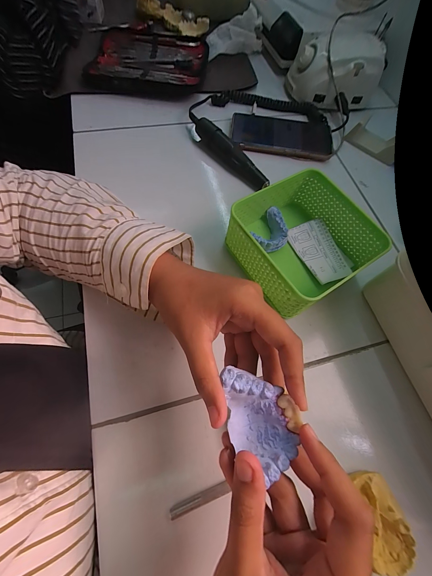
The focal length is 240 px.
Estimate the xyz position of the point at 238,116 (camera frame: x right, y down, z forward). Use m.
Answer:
(0.036, -0.279, 0.396)

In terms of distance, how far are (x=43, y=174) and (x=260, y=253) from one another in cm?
23.0

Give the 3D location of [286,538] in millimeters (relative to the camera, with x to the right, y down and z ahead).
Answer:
(40, 144, 140)

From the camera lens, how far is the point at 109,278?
204 mm

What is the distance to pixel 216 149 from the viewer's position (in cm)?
35.9

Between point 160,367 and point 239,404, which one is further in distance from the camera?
point 160,367

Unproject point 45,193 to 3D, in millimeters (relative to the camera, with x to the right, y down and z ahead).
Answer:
(-162, -90, 232)

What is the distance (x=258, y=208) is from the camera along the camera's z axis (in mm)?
291

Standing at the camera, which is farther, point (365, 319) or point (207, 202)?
point (207, 202)

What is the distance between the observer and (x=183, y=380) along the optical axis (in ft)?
0.80

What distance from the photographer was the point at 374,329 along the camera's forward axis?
30.0 centimetres

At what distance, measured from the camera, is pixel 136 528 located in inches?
7.65

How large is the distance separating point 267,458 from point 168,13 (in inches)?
29.90

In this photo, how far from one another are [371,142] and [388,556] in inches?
19.93

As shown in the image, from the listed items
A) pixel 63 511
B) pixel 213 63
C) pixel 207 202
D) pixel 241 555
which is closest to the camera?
pixel 241 555

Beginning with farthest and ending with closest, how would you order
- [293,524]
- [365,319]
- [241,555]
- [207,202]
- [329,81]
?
1. [329,81]
2. [207,202]
3. [365,319]
4. [293,524]
5. [241,555]

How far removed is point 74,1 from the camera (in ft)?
1.40

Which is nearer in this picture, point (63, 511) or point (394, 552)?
point (63, 511)

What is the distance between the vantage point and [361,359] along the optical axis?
0.32 meters

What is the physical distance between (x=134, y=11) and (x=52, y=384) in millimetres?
760

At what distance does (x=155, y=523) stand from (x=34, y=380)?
0.489 feet

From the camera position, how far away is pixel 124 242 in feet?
0.65

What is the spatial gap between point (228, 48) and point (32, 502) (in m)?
0.66
